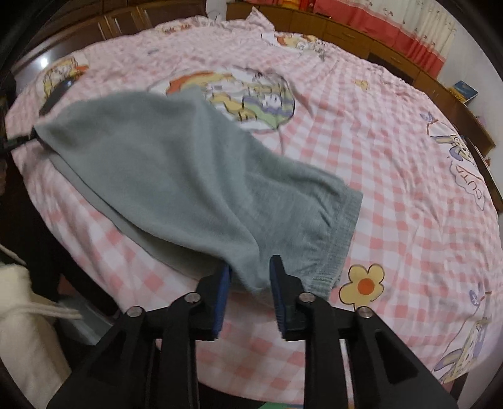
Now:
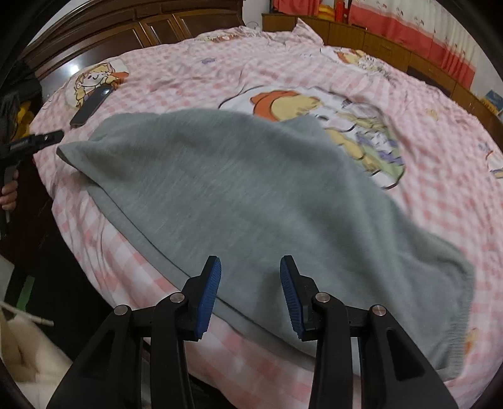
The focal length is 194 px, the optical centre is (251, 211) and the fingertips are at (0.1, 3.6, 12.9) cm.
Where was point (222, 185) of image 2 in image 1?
[125, 139]
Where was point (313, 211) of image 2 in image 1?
[171, 145]
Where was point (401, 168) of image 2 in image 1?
[285, 118]
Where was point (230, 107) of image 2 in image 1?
[154, 88]
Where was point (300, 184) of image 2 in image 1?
[165, 130]
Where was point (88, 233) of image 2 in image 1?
[47, 188]
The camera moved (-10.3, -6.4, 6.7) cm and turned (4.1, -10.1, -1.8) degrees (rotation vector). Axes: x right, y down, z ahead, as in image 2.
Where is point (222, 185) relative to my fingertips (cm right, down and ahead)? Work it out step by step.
In image 1: (125, 139)
Lens distortion: too large to triangulate
Depth ≈ 17.4 cm
Right of the camera = (x - centre x) * depth / focal length = (222 - 251) * 17.4 / 194 = -2.6 cm
Down from the camera = (y - centre y) * depth / focal length = (185 - 211) * 17.4 / 194 = -2.3 cm
Offset = (right, down, depth) - fingertips = (-2.6, -2.3, 17.4) - (0.1, 3.6, 12.9) = (-2.7, -5.9, 4.5) cm
Between the fingers? no
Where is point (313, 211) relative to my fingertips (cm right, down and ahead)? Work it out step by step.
In image 1: (171, 145)
Lens distortion: too large to triangulate
Depth ≈ 15.5 cm
Right of the camera = (x - centre x) * depth / focal length = (313 - 251) * 15.5 / 194 = 5.0 cm
Down from the camera = (y - centre y) * depth / focal length = (211 - 211) * 15.5 / 194 = 0.0 cm
Offset = (right, down, depth) - fingertips = (5.0, 0.0, 15.5) - (0.1, 3.6, 12.9) = (4.9, -3.6, 2.6) cm
Between the fingers? no
